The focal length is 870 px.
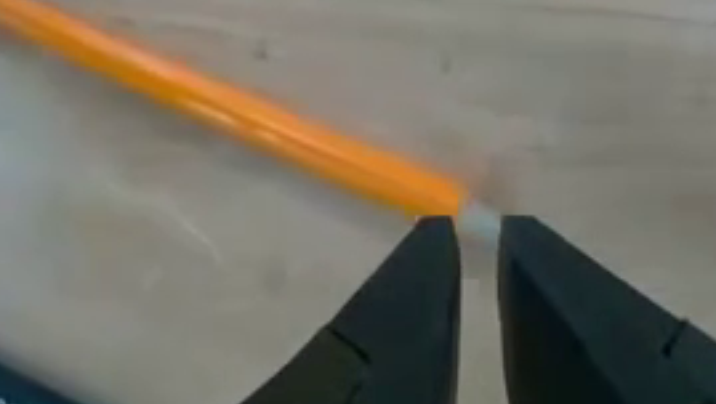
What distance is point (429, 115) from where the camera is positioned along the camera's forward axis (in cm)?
12.9

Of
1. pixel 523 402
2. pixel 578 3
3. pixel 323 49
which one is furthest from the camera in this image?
pixel 323 49

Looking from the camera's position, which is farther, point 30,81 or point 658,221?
point 30,81

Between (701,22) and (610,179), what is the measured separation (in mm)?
24

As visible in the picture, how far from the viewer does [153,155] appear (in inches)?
6.32

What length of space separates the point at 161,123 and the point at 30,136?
36 mm

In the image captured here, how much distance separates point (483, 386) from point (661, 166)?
43 millimetres

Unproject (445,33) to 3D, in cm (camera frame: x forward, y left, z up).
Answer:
(12.5, -1.3, 2.5)

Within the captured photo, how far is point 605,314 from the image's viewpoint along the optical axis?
0.08 metres

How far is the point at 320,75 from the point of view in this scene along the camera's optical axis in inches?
5.44

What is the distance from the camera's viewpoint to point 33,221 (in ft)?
0.59

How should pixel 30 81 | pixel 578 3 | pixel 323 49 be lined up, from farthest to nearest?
1. pixel 30 81
2. pixel 323 49
3. pixel 578 3

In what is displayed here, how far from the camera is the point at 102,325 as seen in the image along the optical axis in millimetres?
175

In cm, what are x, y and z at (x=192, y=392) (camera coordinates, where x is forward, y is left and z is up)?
(16.5, 3.0, -3.4)

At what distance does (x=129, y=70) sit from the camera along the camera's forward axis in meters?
0.16

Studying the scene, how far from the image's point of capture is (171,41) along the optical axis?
0.503 ft

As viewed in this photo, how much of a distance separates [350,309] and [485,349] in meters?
0.06

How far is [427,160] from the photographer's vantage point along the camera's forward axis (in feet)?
0.43

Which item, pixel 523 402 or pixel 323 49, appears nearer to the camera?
pixel 523 402

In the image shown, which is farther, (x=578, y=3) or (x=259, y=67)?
(x=259, y=67)

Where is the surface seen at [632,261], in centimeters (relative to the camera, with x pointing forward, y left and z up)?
(11.6, -3.7, -0.8)

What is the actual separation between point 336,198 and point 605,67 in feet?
0.16
